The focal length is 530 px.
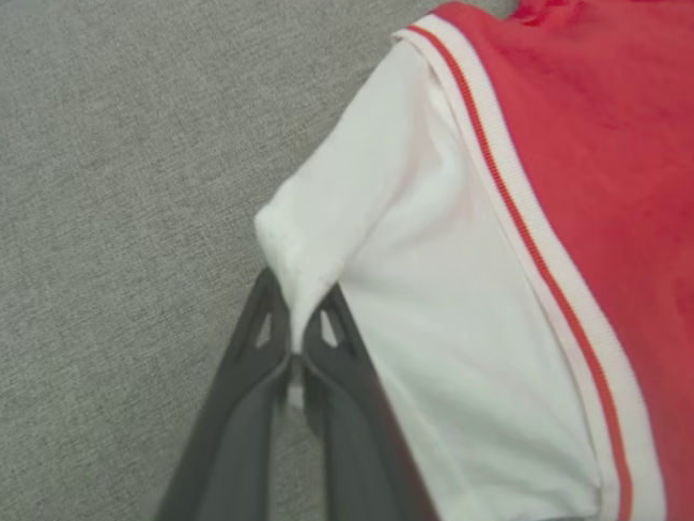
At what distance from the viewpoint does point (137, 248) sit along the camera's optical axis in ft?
0.567

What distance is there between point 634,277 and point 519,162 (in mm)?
48

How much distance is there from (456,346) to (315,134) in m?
0.091

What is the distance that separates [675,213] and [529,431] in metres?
0.087

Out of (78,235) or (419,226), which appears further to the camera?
(78,235)

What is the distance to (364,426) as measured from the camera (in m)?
0.072

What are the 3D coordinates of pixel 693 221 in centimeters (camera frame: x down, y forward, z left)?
(-1.2, 17.5, -10.7)

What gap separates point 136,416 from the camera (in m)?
0.158

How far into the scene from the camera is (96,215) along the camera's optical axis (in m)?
0.176

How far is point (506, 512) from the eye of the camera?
15.0 centimetres

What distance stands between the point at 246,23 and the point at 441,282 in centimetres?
13.5

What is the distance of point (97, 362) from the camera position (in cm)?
16.2

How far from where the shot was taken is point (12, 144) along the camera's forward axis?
0.184 meters

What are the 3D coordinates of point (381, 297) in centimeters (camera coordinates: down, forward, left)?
(0.9, 13.4, -0.8)

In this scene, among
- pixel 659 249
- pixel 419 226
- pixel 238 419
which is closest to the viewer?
pixel 238 419

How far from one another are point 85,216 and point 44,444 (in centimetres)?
7.7

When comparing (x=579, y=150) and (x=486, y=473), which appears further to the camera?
(x=579, y=150)

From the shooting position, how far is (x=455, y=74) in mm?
169

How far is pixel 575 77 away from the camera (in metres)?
0.183

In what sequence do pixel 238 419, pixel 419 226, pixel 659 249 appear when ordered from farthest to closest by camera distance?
pixel 659 249, pixel 419 226, pixel 238 419

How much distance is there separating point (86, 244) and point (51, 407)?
0.055 metres

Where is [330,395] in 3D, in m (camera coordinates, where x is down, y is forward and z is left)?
(0.020, 0.077, 0.002)
